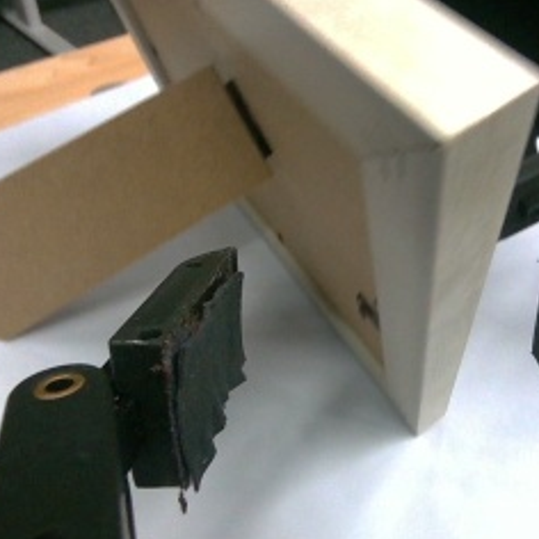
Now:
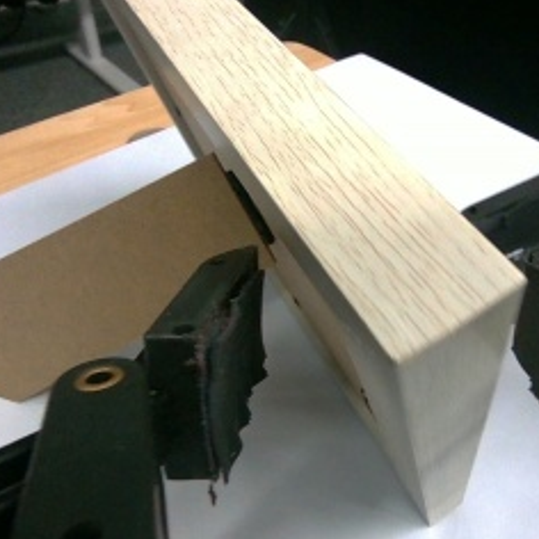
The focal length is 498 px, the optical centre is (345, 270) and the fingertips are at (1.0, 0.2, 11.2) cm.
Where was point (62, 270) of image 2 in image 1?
[52, 195]
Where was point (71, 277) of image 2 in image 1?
[63, 202]
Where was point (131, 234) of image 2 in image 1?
[128, 150]
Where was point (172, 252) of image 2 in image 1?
[169, 169]
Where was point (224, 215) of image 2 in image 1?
[223, 128]
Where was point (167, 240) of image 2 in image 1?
[165, 156]
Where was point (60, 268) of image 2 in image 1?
[51, 192]
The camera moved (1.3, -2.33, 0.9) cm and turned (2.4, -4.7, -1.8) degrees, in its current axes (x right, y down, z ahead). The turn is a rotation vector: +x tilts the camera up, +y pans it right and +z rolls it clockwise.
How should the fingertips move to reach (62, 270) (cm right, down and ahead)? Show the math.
Match in image 1: (52, 195)
Lens distortion: small
Without the rotation = (52, 195) rotated by (-2.4, 4.7, 1.8) degrees = (108, 211)
Disparity in y = 211 - 270 = -59 px
Pixels from centre = 211 - 270 = -59 px
Depth = (focal length * move down - pixels from centre * move ahead) / disparity = (498 * (-2.33) - (-59) * 0.9) / (-59) = (-1160.34 - (-53.1)) / (-59) = -1107.24 / (-59) = 18.8 cm
Right of the camera = (x - centre x) * depth / focal length = (62 - 345) * 18.8 / 498 = -10.7 cm
Down from the camera = (y - centre y) * depth / focal length = (270 - 270) * 18.8 / 498 = 0.0 cm
From the fingertips = (right, down, depth) - fingertips = (-10.7, 0.0, 18.8) - (1.0, 0.2, 11.2) = (-11.7, -0.2, 7.6) cm
Between the fingers? no
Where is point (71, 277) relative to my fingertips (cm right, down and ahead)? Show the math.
Match in image 1: (63, 202)
Lens distortion: small
Without the rotation = (63, 202) rotated by (-2.4, 4.7, 1.8) degrees = (118, 218)
Disparity in y = 218 - 277 = -59 px
Pixels from centre = 218 - 270 = -52 px
Depth = (focal length * move down - pixels from centre * move ahead) / disparity = (498 * (-2.33) - (-52) * 0.9) / (-59) = (-1160.34 - (-46.8)) / (-59) = -1113.54 / (-59) = 18.9 cm
Right of the camera = (x - centre x) * depth / focal length = (71 - 345) * 18.9 / 498 = -10.4 cm
Down from the camera = (y - centre y) * depth / focal length = (277 - 270) * 18.9 / 498 = 0.3 cm
From the fingertips = (right, down, depth) - fingertips = (-10.4, 0.3, 18.9) - (1.0, 0.2, 11.2) = (-11.4, 0.1, 7.7) cm
Between the fingers? no
